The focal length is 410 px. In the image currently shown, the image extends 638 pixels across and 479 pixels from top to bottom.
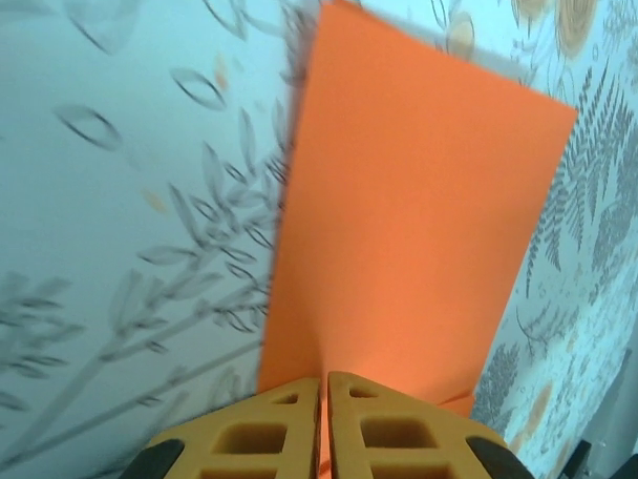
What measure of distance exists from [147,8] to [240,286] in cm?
4.3

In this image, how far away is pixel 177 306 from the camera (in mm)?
64

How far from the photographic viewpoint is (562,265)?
8.56 inches

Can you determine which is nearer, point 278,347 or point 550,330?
point 278,347

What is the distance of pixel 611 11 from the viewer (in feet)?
0.559

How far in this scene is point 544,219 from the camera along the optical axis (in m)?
0.178

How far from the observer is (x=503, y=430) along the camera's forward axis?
0.721 feet

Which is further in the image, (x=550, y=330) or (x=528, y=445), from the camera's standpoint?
(x=528, y=445)

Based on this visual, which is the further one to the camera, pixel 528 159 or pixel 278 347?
pixel 528 159

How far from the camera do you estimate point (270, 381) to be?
83mm

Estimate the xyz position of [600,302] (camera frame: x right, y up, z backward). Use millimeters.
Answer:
(223, -49, -326)

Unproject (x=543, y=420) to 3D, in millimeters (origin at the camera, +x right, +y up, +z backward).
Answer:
(155, -125, -285)

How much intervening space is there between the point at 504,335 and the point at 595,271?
0.497 feet

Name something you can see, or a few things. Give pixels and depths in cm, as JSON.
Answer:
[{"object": "paper", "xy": [413, 209], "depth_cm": 10.3}]

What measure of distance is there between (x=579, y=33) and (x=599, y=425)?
2.085ft

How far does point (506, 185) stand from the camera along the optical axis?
13.7 cm

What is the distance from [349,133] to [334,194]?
0.012 metres

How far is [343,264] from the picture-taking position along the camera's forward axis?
8.9 cm
